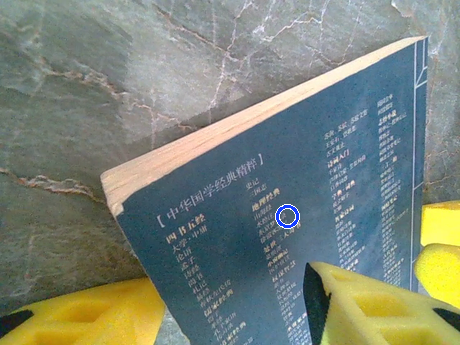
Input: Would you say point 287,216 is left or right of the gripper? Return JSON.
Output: {"result": "right"}
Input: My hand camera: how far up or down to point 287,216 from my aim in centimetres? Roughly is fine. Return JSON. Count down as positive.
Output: {"down_cm": -2}
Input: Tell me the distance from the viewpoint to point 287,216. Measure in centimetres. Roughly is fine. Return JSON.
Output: {"result_cm": 9}
